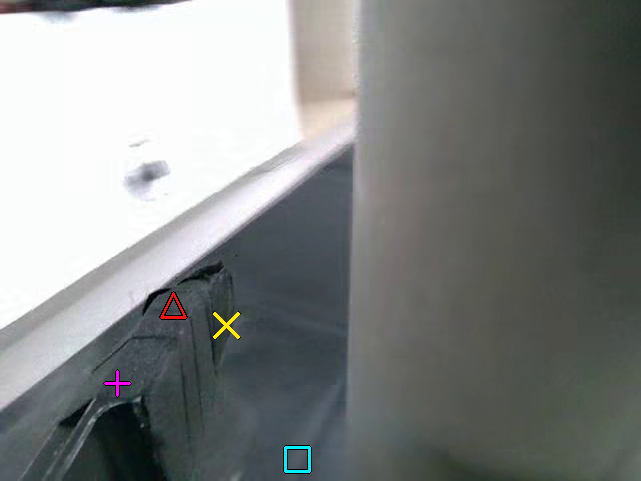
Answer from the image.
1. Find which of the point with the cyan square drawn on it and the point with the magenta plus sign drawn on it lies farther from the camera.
The point with the cyan square drawn on it
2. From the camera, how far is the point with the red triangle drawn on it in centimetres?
8.0 cm
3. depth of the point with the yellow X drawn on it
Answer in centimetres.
9.3 cm
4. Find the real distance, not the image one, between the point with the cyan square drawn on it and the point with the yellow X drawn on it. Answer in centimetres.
11.9 cm
